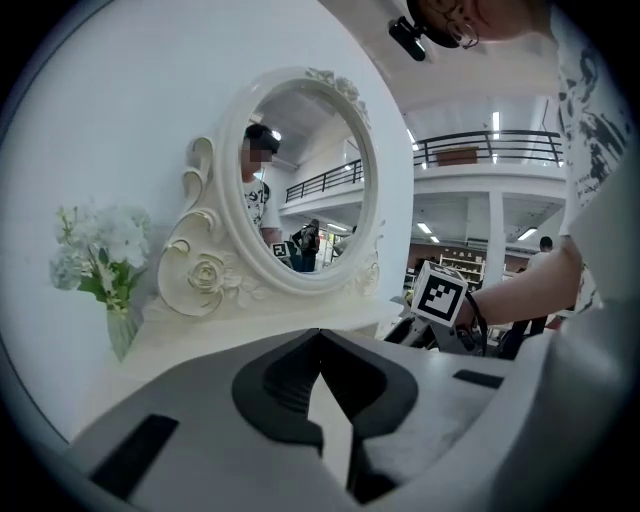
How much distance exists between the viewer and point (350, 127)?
1.494 feet

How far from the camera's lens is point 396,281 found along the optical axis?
2.774 feet

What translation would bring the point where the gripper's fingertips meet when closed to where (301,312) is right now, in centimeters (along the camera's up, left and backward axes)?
(-9.0, 5.3, -26.6)

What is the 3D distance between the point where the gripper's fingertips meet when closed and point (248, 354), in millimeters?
62

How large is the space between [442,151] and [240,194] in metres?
3.684

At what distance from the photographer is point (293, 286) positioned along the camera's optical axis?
1.102ft

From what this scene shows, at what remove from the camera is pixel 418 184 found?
93.21 inches

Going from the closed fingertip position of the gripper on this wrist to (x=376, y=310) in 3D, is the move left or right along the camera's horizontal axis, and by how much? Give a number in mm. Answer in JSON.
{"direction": "right", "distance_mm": 178}

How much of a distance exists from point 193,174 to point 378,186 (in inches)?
21.55

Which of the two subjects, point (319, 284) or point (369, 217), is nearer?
point (319, 284)

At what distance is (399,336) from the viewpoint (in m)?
0.257

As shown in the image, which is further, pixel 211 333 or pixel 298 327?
pixel 298 327

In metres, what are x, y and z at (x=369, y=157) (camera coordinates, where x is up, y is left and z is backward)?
(0.375, -0.190, -0.494)

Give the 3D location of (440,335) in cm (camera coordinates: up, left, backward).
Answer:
(-11.0, -16.9, -16.3)

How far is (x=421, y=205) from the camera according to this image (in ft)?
9.721

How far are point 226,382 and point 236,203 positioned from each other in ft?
0.847

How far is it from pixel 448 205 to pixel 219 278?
12.384 ft

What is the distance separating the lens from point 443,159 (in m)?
2.077

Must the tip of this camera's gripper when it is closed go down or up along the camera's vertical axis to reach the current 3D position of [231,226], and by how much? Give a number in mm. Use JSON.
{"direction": "up", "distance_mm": 106}

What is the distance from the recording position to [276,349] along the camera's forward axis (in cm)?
7.6

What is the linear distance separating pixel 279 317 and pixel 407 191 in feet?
3.295

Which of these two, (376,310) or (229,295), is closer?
(229,295)

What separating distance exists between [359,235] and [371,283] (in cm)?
18.9

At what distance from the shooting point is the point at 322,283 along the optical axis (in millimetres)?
392

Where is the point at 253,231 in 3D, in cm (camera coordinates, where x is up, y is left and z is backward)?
(4.7, 11.9, -26.2)

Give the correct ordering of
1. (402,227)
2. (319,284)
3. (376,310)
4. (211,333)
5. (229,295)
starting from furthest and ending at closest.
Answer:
(402,227), (376,310), (319,284), (229,295), (211,333)

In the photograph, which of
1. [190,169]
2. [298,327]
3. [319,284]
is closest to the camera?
[190,169]
